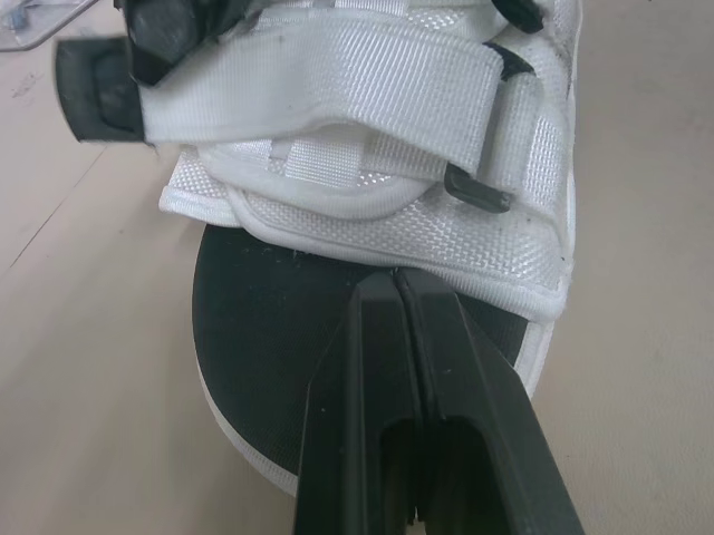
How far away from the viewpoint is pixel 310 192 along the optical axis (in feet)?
0.321

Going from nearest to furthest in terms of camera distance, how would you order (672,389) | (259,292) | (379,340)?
(379,340) < (672,389) < (259,292)

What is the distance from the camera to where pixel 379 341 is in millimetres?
63

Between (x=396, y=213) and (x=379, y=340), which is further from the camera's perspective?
(x=396, y=213)

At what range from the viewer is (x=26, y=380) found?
12.6cm

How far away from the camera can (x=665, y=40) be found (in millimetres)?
140

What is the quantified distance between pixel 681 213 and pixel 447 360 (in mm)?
82

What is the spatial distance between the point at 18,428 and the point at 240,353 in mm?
66

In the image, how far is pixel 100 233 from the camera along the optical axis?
15.7cm

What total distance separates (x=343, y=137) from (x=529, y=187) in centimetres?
3.8

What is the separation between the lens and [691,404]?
82mm

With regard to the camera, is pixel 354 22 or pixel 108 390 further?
pixel 108 390

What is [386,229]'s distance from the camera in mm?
98

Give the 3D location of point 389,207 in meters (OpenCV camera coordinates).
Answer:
(0.007, -0.012, 0.094)

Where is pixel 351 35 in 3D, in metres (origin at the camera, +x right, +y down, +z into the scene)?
(-0.001, -0.043, 0.082)

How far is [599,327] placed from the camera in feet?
0.304

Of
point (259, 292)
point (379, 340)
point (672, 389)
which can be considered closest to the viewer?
point (379, 340)

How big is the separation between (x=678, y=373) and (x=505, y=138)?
2.28 inches

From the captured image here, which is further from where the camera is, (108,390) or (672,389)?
(108,390)

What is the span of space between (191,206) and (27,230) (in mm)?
102

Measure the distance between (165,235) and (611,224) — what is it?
0.130 m

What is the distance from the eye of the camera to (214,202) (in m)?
0.122

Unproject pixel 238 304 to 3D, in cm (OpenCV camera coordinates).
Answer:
(-3.2, 1.0, 11.6)
